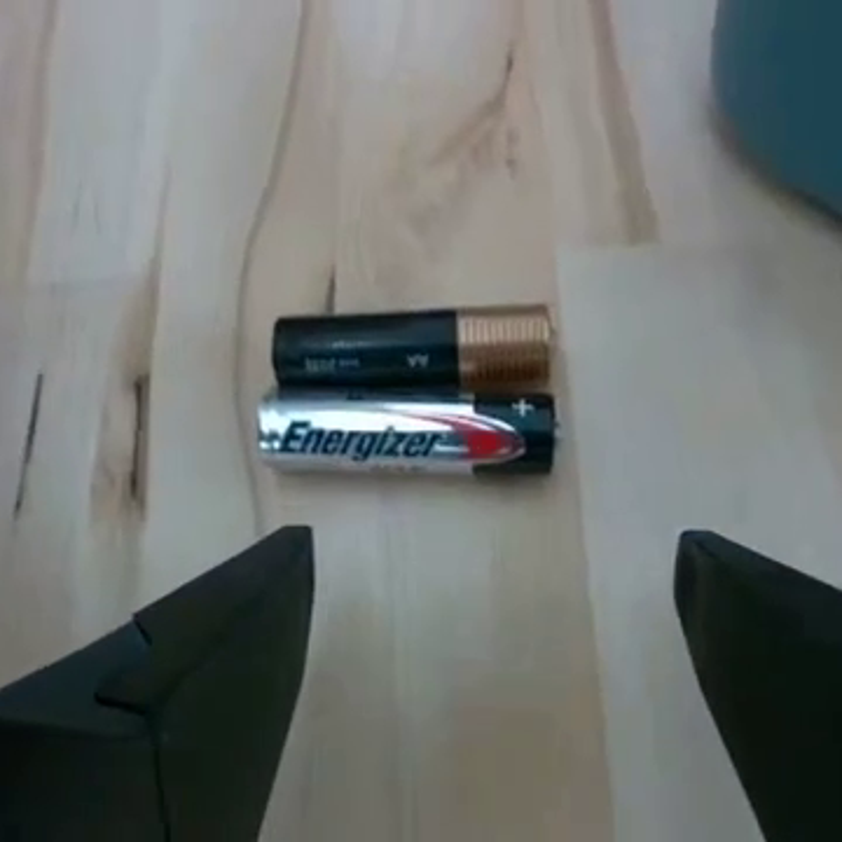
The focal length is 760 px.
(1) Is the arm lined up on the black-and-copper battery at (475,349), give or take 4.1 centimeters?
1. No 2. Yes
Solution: 2
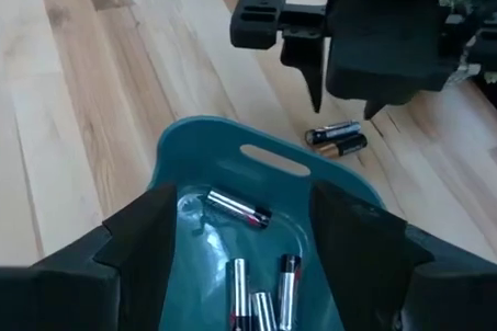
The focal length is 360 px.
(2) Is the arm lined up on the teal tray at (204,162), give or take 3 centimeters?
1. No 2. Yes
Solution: 1
